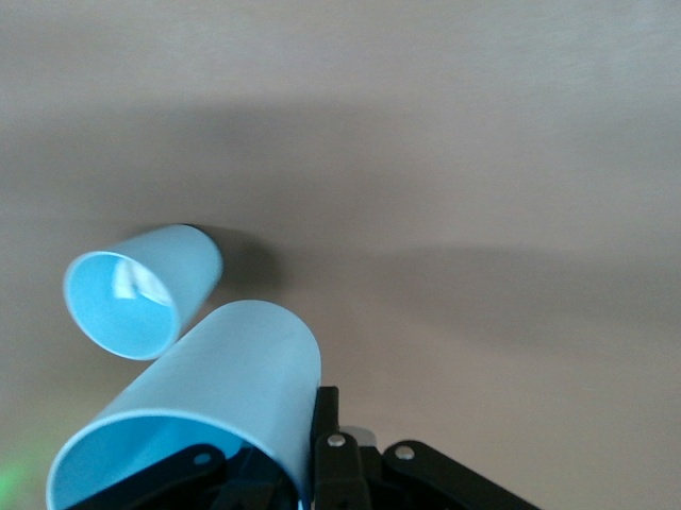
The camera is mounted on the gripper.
How far is point (186, 57) from me, looking through this camera? [metres]

0.261

How far away from the viewer does the held cup at (213, 404) sit? [metres]

0.111

How far back from the lens is the standing cup at (139, 289)? [metres]

0.287

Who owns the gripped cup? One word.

Unknown

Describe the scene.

A black gripper with visible screws holds a light blue cup at the bottom of the view. A second light blue cup is just beyond it on a plain greyish surface. Soft shadows fall across the surface, and there is a faint green glow at the lower left.

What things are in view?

Two light blue cups, a black gripper

